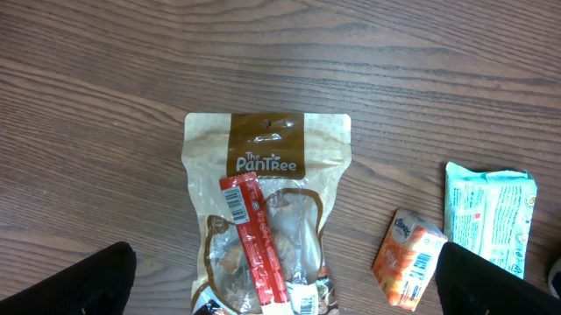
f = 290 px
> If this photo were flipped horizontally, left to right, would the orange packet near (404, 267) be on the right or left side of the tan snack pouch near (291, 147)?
Left.
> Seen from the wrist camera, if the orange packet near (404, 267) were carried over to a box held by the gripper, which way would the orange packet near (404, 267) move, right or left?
Left.
